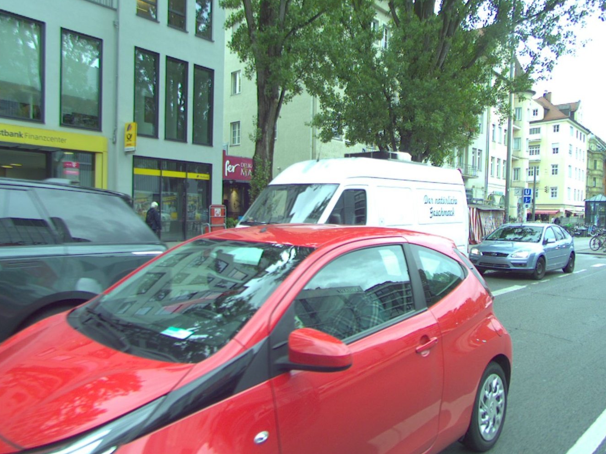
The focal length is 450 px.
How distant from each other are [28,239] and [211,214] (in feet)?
33.1

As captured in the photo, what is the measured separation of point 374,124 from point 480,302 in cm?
772

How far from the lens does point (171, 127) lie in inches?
836

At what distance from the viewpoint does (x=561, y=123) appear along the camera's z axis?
79122 millimetres

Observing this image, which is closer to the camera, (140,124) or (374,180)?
(374,180)

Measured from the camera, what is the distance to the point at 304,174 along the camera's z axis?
7.19 metres

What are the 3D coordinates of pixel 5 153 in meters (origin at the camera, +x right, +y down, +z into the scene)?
(-11.32, -2.68, 16.26)

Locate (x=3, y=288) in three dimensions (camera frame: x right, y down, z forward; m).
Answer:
(-2.17, 0.43, 3.12)

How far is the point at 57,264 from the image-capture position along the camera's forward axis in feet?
11.1

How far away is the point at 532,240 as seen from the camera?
41.6ft

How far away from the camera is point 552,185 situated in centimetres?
7999

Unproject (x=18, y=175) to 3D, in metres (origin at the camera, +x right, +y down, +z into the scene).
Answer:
(-12.55, -2.20, 18.99)

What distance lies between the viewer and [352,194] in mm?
7264

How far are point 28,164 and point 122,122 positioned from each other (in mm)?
4177

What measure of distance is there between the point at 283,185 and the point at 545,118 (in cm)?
8567

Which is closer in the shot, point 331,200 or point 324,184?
point 331,200

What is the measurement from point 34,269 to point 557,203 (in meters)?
88.0

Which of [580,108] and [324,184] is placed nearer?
[324,184]

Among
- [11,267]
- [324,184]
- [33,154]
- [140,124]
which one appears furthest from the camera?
[140,124]

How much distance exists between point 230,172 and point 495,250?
14.7 meters

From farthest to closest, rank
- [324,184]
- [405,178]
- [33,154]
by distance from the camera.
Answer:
[33,154], [405,178], [324,184]

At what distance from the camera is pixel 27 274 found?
3247 mm

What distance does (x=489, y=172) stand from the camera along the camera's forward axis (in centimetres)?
5189
